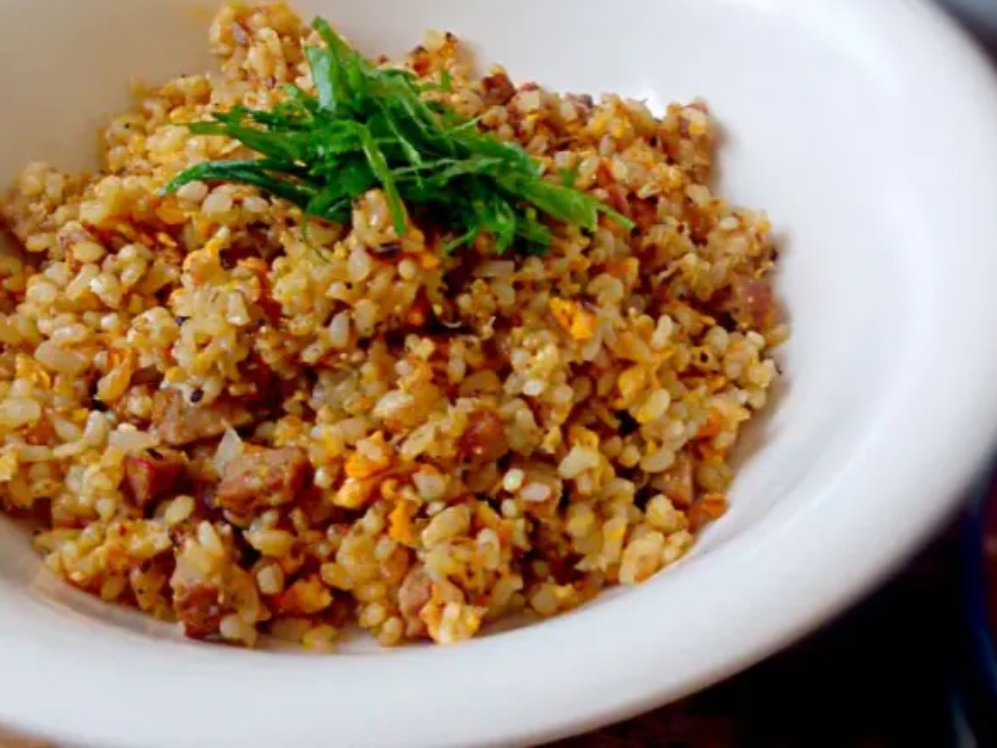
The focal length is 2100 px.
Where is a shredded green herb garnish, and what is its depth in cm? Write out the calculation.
Location: (391, 157)
Endpoints: (191, 126), (632, 225)
Apparent size = sqrt((632 - 191)**2 + (225 - 126)**2) = 452 px
True size ~ 7.5 cm
Depth = focal length * true size / apparent size = 2100 * 7.5 / 452 = 34.8 cm
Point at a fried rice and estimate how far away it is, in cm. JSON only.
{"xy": [367, 371], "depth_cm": 33.4}
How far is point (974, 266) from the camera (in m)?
0.334
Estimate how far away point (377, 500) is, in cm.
32.9
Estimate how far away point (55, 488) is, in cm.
33.9
